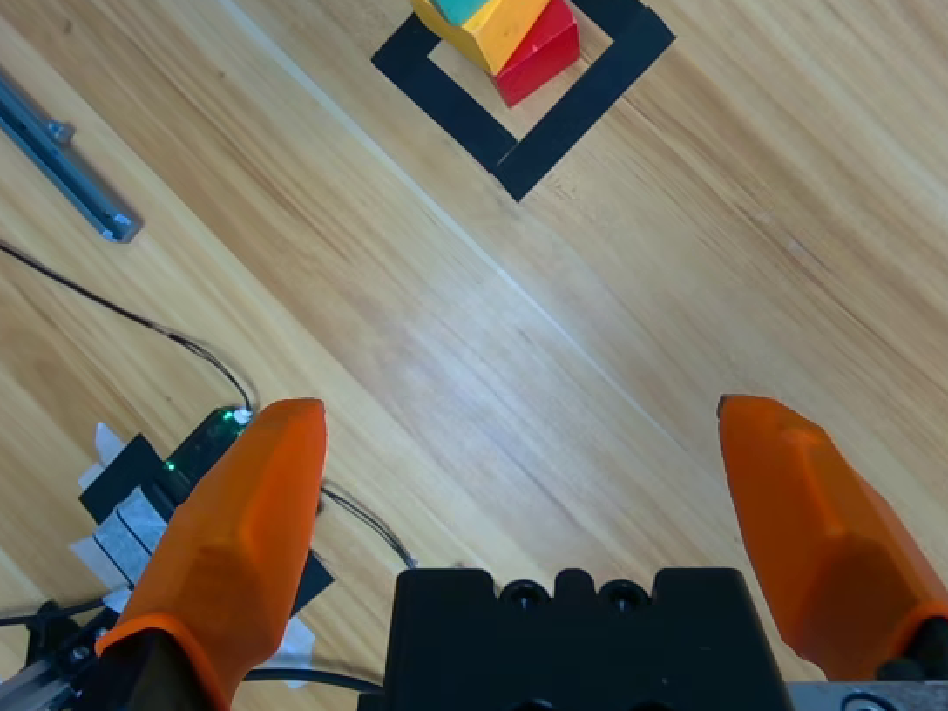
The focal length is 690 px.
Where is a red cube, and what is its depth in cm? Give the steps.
Position in the image: (549, 49)
Opposite edges: (507, 104), (573, 17)
Apparent span = sqrt((573 - 507)**2 + (104 - 17)**2) = 109 px
True span ~ 4.9 cm
Depth = focal length * true span / apparent span = 690 * 4.9 / 109 = 31.0 cm
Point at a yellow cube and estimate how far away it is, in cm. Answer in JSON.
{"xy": [490, 35], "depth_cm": 25.5}
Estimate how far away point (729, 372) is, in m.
0.318
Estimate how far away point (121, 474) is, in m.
0.373
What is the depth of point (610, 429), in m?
0.329
